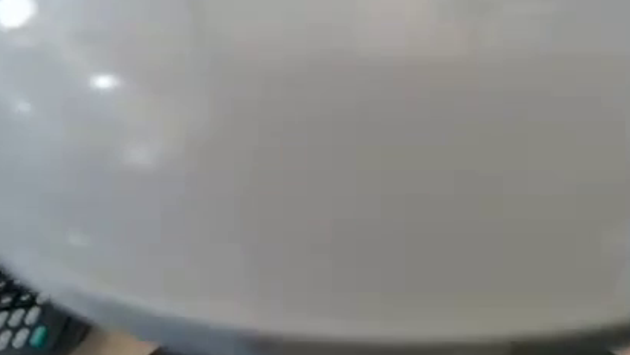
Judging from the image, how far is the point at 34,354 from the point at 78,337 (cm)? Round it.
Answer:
3 centimetres
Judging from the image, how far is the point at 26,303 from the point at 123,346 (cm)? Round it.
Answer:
8 centimetres
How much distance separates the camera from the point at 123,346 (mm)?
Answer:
375 millimetres
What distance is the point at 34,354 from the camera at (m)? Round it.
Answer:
0.34 metres
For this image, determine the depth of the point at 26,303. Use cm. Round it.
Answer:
38 centimetres
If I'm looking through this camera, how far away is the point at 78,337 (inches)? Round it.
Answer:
14 inches
